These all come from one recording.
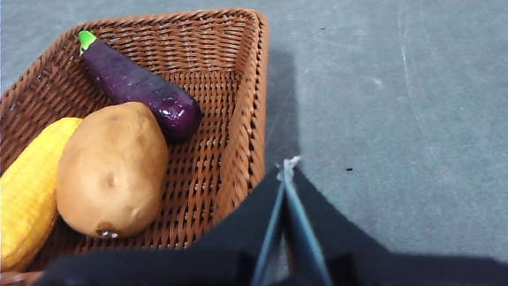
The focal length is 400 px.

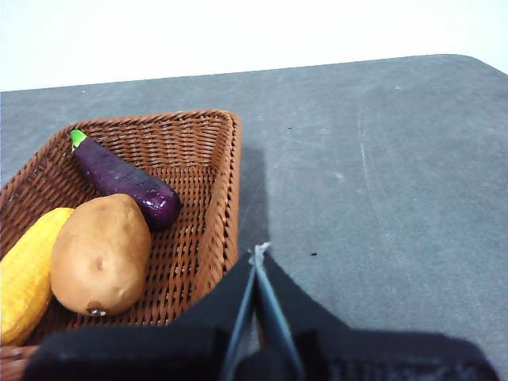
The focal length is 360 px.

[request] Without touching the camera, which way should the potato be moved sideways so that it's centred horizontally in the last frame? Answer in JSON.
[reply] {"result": "right"}
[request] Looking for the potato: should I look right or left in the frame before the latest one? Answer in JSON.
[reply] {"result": "left"}
